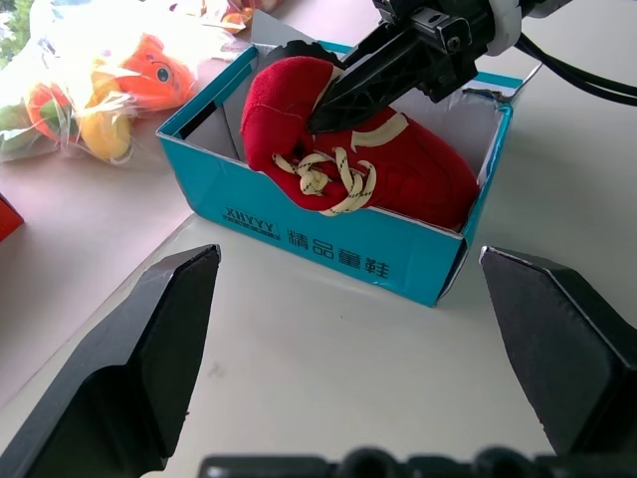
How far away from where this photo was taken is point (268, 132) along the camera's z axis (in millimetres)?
205

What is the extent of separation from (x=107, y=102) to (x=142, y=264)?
159 millimetres

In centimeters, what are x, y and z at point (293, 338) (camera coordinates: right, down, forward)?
(-1.6, 6.6, 26.4)

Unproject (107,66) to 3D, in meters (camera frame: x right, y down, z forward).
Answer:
(-0.198, -0.165, 0.366)

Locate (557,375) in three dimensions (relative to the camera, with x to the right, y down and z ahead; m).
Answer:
(0.045, 0.025, 0.072)

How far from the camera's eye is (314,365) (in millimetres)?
252

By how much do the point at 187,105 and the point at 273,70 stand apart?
0.347ft

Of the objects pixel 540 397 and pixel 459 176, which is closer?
pixel 540 397

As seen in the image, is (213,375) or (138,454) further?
(213,375)

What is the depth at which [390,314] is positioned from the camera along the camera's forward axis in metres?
0.267

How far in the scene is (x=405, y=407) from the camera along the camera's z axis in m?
0.232

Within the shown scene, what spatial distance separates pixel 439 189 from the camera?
227 mm

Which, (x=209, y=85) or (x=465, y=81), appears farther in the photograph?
(x=209, y=85)

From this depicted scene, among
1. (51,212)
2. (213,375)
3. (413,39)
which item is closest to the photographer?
(413,39)

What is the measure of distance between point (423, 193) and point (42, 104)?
361 millimetres

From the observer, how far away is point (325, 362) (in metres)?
0.252

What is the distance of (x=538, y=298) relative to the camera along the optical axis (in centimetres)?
7.5

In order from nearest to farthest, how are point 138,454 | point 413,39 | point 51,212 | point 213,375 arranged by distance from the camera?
point 138,454 → point 413,39 → point 213,375 → point 51,212

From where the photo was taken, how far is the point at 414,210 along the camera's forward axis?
0.228m

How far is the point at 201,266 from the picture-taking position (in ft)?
0.291

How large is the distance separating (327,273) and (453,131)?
146 millimetres

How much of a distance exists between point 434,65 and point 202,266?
15.8 cm

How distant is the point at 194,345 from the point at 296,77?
0.531 feet
